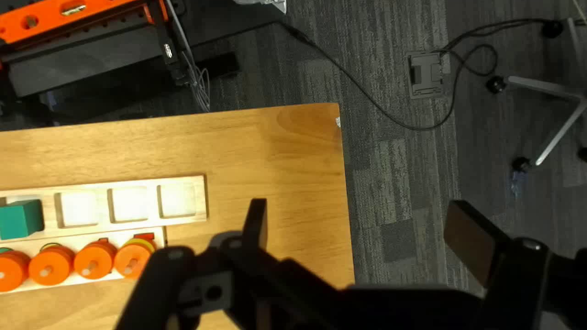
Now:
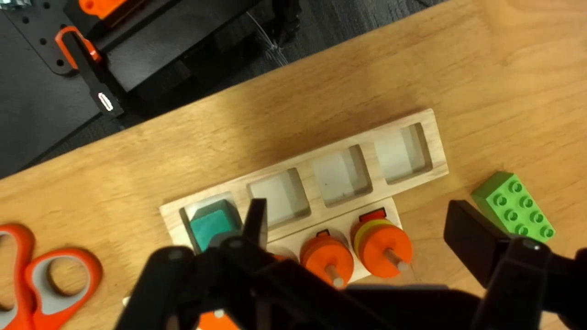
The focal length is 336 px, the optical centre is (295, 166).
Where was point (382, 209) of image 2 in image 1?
[152, 233]
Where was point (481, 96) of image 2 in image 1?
[247, 176]
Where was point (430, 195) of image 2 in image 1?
[196, 232]
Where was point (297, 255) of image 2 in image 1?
[78, 250]
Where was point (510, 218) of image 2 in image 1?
hidden
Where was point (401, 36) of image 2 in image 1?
[199, 124]
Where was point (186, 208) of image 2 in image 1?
[8, 198]
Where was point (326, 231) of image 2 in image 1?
[106, 239]
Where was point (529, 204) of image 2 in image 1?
hidden
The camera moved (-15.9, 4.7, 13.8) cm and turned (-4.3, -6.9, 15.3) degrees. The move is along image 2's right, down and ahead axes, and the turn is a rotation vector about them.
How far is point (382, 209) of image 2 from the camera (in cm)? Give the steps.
Match in image 1: (152, 233)
Lens distortion: small
With the camera's turn undone = (152, 233) rotated by (4.3, 6.9, -15.3) degrees = (217, 233)
Disparity in x = 217 - 382 = -165 px
Pixels from centre = 217 - 295 = -78 px
Depth = (focal length * move right - pixels from centre * move ahead) / disparity = (336 * (-15.9) - (-78) * 13.8) / (-165) = (-5342.4 - (-1076.4)) / (-165) = -4266 / (-165) = 25.9 cm
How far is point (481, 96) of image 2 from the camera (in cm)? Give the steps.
Match in image 1: (247, 176)
Lens distortion: small
With the camera's turn undone = (247, 176) rotated by (4.3, 6.9, -15.3) degrees = (288, 158)
Disparity in x = 288 - 481 = -193 px
Pixels from centre = 288 - 295 = -7 px
Depth = (focal length * move right - pixels from centre * move ahead) / disparity = (336 * (-15.9) - (-7) * 13.8) / (-193) = (-5342.4 - (-96.6)) / (-193) = -5245.8 / (-193) = 27.2 cm
